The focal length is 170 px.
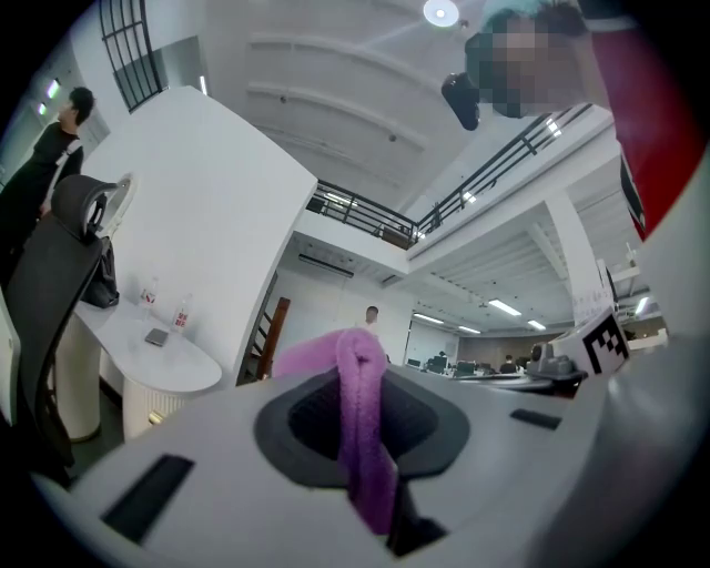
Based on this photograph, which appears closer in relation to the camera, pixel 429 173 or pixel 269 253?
pixel 269 253

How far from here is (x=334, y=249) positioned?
2644mm

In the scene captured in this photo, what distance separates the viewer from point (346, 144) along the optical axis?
12.804 ft

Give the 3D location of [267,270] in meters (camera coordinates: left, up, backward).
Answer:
(0.477, 0.079, -0.853)

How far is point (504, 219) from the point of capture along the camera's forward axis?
1.252 meters

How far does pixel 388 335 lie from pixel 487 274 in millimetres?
2472

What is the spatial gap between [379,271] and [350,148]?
3.681 metres

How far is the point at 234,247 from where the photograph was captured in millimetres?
809

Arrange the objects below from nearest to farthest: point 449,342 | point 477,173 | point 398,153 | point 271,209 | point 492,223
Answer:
point 271,209 < point 492,223 < point 477,173 < point 398,153 < point 449,342

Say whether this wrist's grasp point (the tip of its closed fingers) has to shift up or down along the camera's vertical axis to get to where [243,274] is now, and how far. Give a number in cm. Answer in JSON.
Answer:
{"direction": "up", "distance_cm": 10.7}

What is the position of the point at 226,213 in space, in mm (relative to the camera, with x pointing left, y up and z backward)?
(781, 434, -828)

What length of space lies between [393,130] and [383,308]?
14.537 ft

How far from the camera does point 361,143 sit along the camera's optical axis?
377.3 cm

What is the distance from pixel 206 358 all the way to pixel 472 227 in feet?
8.169

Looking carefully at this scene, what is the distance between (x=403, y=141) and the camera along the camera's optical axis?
11.090 ft

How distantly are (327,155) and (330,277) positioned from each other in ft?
12.717

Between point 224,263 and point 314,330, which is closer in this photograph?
point 224,263

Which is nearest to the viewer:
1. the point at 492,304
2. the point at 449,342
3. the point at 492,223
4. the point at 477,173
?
the point at 492,223

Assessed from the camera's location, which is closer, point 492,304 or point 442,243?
point 442,243

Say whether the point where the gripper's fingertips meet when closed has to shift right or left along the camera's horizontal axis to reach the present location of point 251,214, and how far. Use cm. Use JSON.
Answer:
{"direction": "left", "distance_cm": 63.8}

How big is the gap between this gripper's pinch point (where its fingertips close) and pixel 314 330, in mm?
3499

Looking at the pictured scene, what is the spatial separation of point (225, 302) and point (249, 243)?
34.9cm

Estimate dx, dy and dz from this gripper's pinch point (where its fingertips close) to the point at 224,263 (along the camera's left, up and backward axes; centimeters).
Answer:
(72.0, 16.9, -66.5)

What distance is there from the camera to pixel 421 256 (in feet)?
8.567

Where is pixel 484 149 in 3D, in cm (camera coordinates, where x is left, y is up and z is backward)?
(-261.1, 274.5, -231.0)

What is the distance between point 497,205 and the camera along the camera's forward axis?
1.342 metres

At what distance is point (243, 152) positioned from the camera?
942 mm
